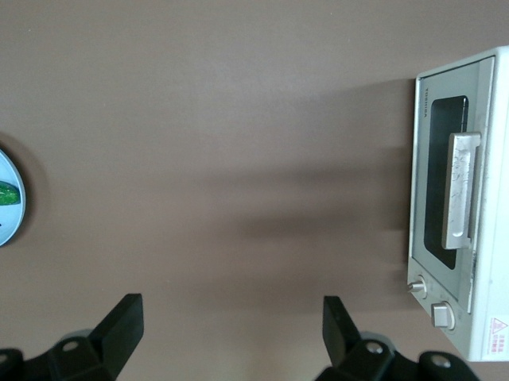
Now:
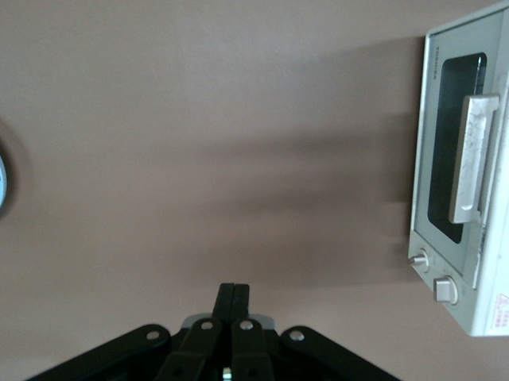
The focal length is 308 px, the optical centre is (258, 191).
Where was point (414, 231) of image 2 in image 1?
[412, 258]
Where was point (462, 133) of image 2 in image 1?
[449, 166]
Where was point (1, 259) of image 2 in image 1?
[12, 279]
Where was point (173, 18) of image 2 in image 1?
[189, 60]
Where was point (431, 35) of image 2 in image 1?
[421, 78]
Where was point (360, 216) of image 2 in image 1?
[360, 243]
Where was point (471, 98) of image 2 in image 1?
[455, 135]
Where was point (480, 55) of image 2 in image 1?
[464, 97]
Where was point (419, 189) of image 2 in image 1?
[415, 217]
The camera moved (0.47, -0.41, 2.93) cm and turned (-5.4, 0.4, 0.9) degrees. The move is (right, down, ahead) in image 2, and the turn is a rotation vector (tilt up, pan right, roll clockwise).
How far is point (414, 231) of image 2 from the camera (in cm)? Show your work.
In image 1: (412, 258)
Lens distortion: small
Without the rotation = (412, 258) rotated by (5.4, -0.4, -0.9) degrees = (408, 226)
Disparity in x = 408 - 414 = -6 px, too small to triangulate
Depth ~ 50.4 cm
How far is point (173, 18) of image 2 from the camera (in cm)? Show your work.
In image 1: (189, 60)
Lens distortion: small
Without the rotation = (189, 60) rotated by (5.4, -0.4, -0.9) degrees = (181, 25)
Disparity in x = 181 - 173 = 8 px, too small to triangulate
Depth ~ 44.9 cm
